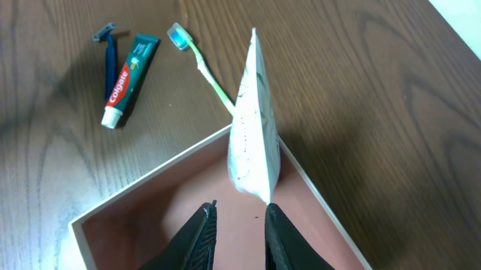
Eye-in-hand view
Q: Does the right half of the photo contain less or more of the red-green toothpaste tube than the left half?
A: less
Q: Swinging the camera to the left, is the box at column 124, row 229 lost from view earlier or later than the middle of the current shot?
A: later
